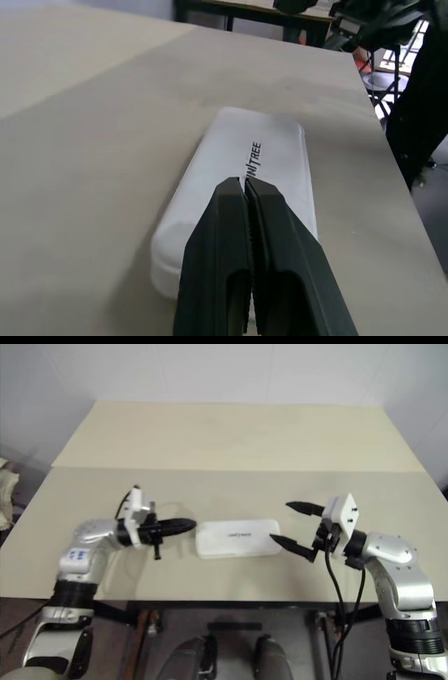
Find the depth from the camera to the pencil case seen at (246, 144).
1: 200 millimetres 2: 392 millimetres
1
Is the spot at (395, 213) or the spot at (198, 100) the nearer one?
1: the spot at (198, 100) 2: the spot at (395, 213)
2
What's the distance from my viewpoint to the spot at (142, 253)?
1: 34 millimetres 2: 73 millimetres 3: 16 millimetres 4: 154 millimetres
4
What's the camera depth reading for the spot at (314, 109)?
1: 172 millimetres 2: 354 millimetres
2
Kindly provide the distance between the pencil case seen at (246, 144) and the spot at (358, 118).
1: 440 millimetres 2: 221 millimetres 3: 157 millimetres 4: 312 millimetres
2
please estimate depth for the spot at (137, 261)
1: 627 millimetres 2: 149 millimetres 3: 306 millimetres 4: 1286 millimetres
2
